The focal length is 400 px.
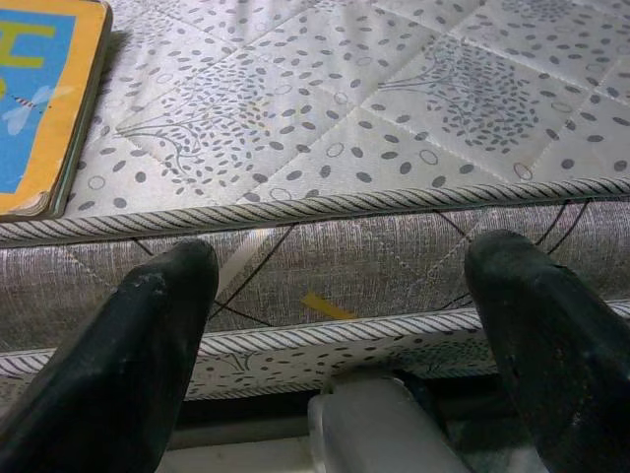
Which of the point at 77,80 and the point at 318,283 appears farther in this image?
the point at 77,80

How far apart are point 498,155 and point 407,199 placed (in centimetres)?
6.0

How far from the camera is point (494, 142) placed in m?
0.21

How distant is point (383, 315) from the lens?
216 millimetres

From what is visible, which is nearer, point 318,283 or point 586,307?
point 586,307

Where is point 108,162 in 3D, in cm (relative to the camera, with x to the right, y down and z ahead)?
(-11.1, -3.9, 21.1)

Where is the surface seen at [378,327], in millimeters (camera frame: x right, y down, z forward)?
(32, 49, 214)

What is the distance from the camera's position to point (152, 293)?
6.8 cm

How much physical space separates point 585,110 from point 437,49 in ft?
0.32

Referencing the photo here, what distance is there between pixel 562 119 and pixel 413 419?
0.613 feet

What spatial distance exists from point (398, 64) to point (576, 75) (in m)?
0.11

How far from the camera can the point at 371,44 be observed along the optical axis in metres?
0.27

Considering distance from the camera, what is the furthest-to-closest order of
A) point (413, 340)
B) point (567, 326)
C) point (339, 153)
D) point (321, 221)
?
1. point (413, 340)
2. point (339, 153)
3. point (321, 221)
4. point (567, 326)

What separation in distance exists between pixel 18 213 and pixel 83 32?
0.436 feet

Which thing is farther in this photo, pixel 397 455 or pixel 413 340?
pixel 413 340

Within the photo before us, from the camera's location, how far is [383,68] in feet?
0.83

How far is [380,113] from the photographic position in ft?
0.75

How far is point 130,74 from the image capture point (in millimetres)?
254

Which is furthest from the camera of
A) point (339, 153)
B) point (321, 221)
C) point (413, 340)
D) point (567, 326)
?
point (413, 340)

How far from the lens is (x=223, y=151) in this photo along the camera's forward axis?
0.698 ft

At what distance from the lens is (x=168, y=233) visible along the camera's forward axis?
0.19 m

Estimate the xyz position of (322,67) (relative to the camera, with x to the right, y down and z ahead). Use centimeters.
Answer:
(0.3, -10.7, 25.4)
